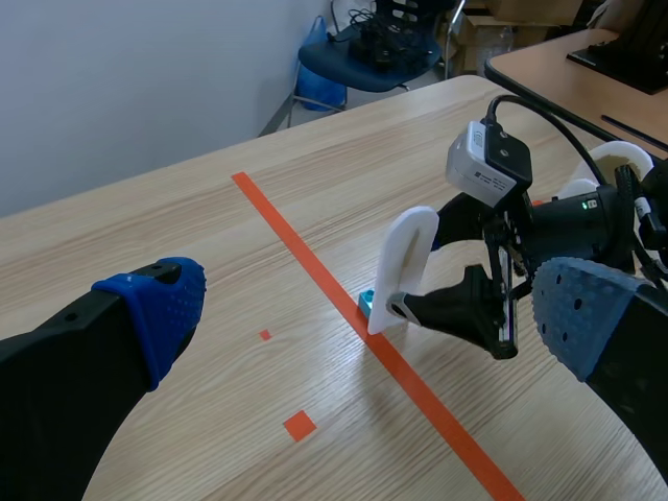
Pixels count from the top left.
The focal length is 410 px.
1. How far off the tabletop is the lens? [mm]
341 mm
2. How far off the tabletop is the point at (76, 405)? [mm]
267 mm
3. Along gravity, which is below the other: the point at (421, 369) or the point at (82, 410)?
The point at (421, 369)
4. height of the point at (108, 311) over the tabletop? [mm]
271 mm
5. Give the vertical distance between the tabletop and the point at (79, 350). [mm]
273 mm
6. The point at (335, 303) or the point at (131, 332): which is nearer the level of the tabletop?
The point at (335, 303)
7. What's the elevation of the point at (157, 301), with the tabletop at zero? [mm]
261 mm
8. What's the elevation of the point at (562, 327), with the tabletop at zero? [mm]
259 mm
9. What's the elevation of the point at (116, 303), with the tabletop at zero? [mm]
270 mm
